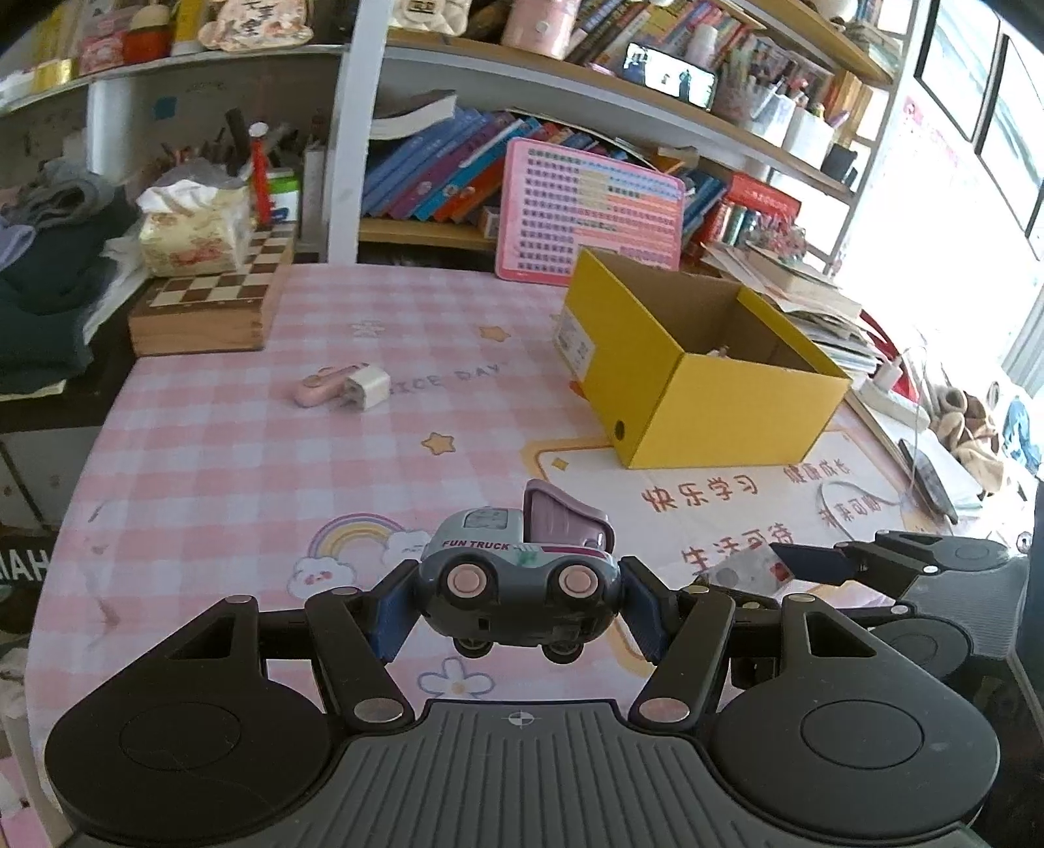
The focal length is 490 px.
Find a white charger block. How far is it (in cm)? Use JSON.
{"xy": [367, 387], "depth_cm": 37.5}
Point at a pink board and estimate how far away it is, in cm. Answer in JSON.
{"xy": [567, 198], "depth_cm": 65.6}
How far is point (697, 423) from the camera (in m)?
0.390
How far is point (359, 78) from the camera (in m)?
0.438
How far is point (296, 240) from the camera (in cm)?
61.9
